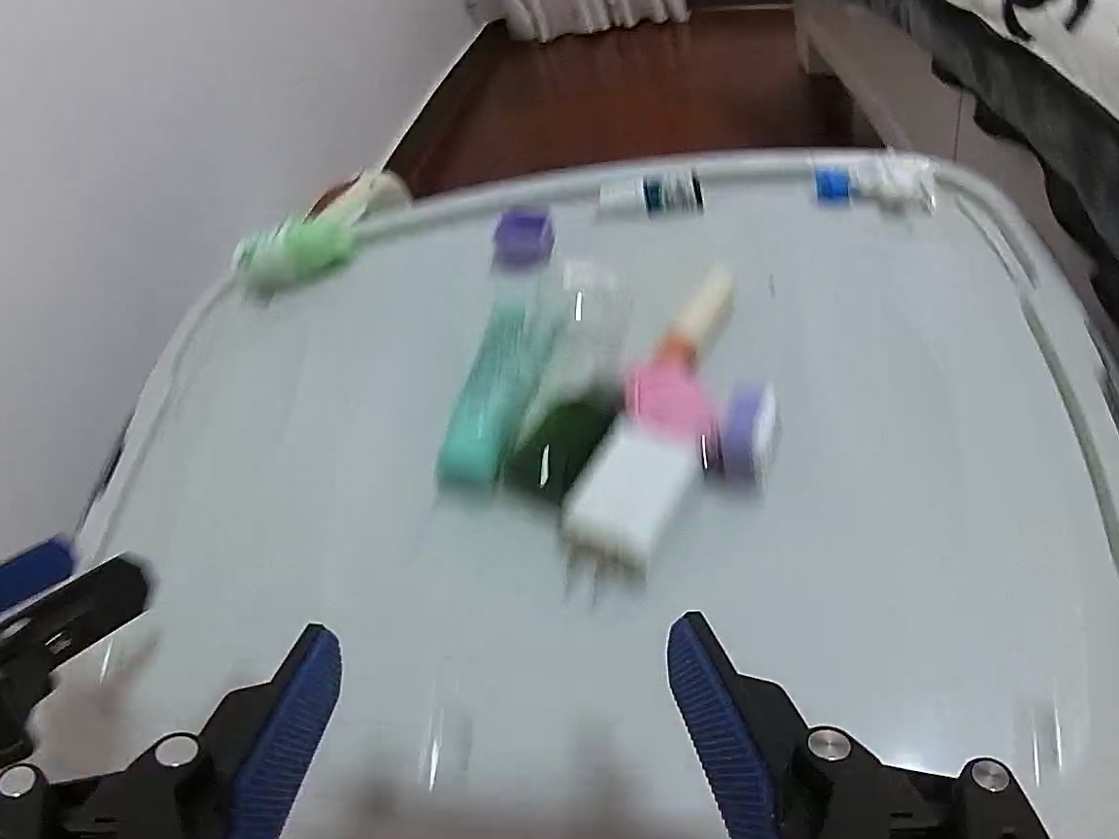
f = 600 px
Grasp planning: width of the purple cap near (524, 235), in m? 0.036 meters
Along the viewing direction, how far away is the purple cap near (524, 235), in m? 0.330 meters
